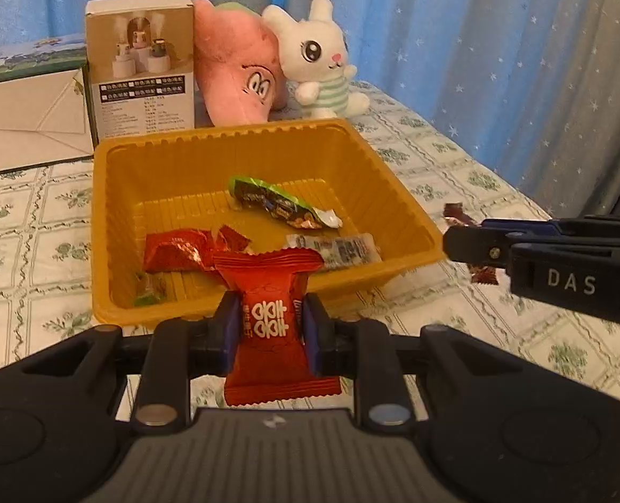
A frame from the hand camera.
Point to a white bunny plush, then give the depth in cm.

(320, 65), 48.5 cm

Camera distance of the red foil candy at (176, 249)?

31.6 cm

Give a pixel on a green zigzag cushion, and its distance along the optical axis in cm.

not in view

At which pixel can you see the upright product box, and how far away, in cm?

(142, 68), 41.2 cm

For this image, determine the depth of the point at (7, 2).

48.5 cm

